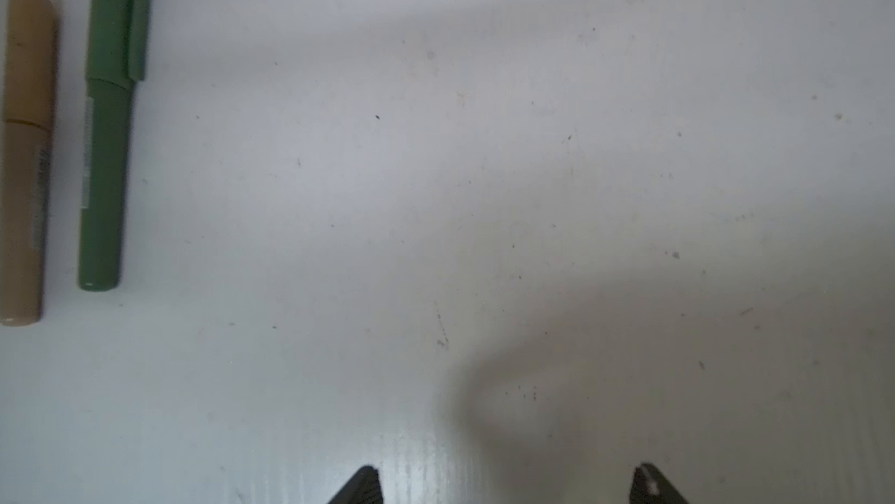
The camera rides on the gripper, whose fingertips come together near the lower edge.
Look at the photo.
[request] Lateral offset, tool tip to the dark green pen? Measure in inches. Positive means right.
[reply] -6.4
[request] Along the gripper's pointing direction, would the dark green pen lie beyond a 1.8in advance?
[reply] yes
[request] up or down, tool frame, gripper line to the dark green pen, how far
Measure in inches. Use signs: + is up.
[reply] +4.2
